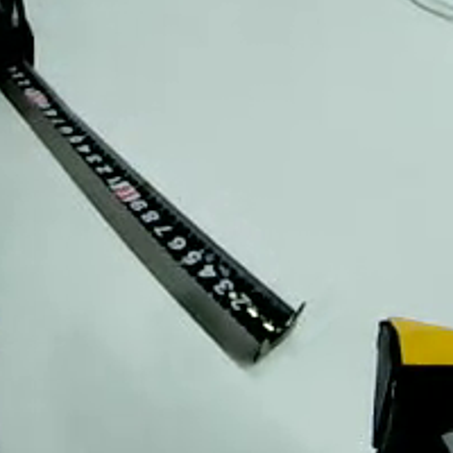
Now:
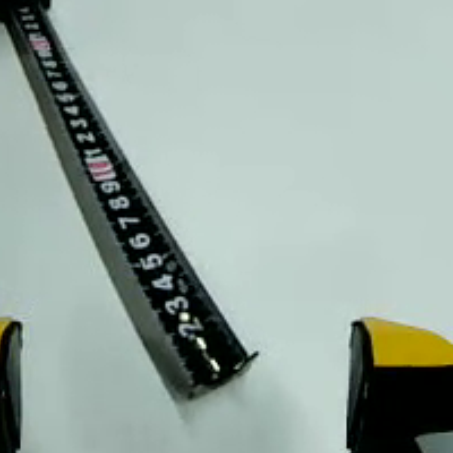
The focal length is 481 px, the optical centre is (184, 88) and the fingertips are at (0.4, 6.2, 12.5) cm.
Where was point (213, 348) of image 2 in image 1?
[265, 313]
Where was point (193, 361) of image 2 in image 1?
[252, 327]
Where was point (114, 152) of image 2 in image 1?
[133, 177]
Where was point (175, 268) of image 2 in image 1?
[214, 258]
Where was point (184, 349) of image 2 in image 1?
[242, 319]
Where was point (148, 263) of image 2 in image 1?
[190, 260]
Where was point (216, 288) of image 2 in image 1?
[249, 270]
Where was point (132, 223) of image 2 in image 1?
[166, 230]
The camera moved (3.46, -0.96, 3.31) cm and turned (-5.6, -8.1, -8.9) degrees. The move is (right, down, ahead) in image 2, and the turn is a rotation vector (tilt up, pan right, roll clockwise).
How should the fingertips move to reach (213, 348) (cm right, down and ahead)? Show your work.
In image 1: (265, 313)
Lens distortion: significant, but it mostly cancels in the depth
With the camera's turn undone = (265, 313) rotated by (5.6, 8.1, 8.9) degrees = (300, 278)
Disparity in x = 300 - 213 = 87 px
Pixels from centre = 300 - 184 = 116 px
Depth = (focal length * move right - pixels from centre * move ahead) / disparity = (481 * 3.46 - 116 * 3.31) / 87 = (1664.26 - 383.96) / 87 = 1280.3 / 87 = 14.7 cm
Right of the camera ~ 1.0 cm
Down from the camera ~ 8.9 cm
From the fingertips = (right, down, depth) - fingertips = (1.0, 8.9, 14.7) - (0.4, 6.2, 12.5) = (0.6, 2.7, 2.2) cm
If I closed now, would that point be between the fingertips? no
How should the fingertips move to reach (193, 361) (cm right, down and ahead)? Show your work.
In image 1: (252, 327)
Lens distortion: significant, but it mostly cancels in the depth
With the camera's turn undone = (252, 327) rotated by (5.6, 8.1, 8.9) degrees = (284, 289)
Disparity in x = 284 - 193 = 91 px
Pixels from centre = 284 - 184 = 100 px
Depth = (focal length * move right - pixels from centre * move ahead) / disparity = (481 * 3.46 - 100 * 3.31) / 91 = (1664.26 - 331) / 91 = 1333.26 / 91 = 14.7 cm
Right of the camera ~ 0.3 cm
Down from the camera ~ 9.5 cm
From the fingertips = (right, down, depth) - fingertips = (0.3, 9.5, 14.7) - (0.4, 6.2, 12.5) = (-0.1, 3.3, 2.2) cm
If I closed now, would that point be between the fingertips? no
